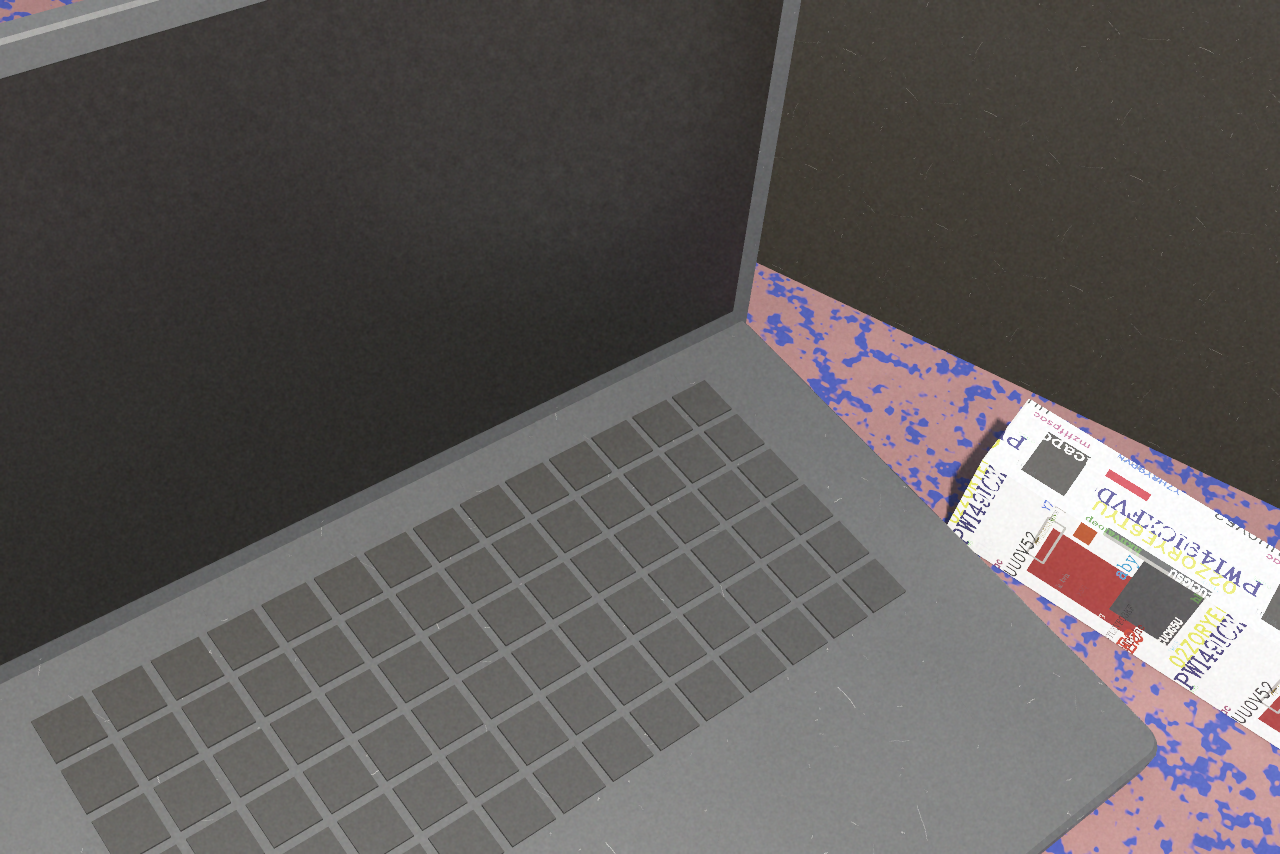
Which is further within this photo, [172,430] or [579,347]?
[579,347]

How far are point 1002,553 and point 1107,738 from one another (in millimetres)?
78

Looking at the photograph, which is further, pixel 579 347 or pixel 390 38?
pixel 579 347

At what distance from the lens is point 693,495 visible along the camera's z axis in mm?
561

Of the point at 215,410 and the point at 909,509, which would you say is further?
the point at 909,509

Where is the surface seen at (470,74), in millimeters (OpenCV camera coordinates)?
(-48, -100, 448)

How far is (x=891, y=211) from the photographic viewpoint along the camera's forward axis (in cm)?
94.8

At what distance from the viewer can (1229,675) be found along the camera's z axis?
54.4 centimetres

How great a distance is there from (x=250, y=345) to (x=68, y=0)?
1.043 ft

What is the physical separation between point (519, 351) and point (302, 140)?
136mm

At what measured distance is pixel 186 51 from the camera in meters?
0.383

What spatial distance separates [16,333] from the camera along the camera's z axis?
1.313 ft

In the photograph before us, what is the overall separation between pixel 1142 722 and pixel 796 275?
52.5cm

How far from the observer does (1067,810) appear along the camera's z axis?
0.507 m

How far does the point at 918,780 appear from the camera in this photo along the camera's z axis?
505mm

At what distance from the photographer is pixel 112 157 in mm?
388

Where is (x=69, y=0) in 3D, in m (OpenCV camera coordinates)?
(-0.249, -0.186, 0.692)
